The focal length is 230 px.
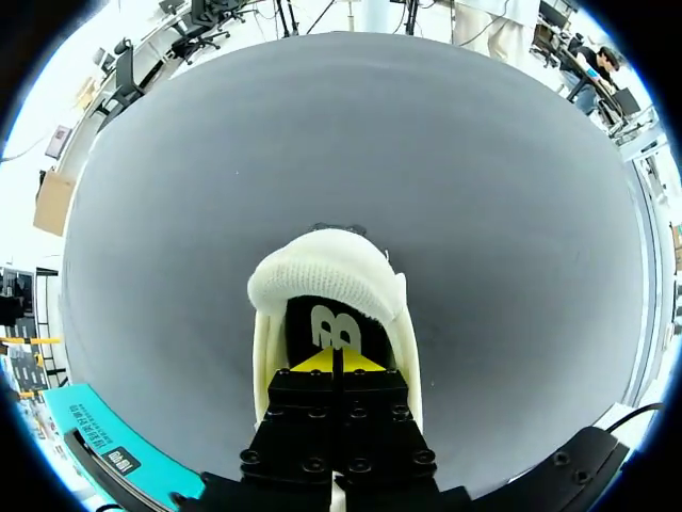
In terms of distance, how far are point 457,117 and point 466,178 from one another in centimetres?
8.3

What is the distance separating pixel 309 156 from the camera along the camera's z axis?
0.19m

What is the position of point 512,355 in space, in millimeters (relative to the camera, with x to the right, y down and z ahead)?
(161, 88, 150)

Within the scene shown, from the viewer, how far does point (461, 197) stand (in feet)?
0.57

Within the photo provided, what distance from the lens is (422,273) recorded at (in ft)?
0.55

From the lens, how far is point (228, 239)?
186 mm

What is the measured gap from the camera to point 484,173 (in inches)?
6.91

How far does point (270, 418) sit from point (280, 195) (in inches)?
6.71

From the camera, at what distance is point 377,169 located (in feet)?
0.60

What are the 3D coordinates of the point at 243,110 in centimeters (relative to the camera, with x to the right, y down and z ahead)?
(-11.5, -18.3, 20.9)

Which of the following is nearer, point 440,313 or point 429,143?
point 440,313

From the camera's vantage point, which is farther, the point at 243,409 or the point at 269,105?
the point at 269,105

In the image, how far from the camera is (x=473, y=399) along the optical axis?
0.485 feet

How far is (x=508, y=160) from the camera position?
0.576 ft

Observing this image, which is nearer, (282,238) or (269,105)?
(282,238)

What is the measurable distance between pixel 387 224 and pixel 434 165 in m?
0.08

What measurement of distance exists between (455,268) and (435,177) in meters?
0.08
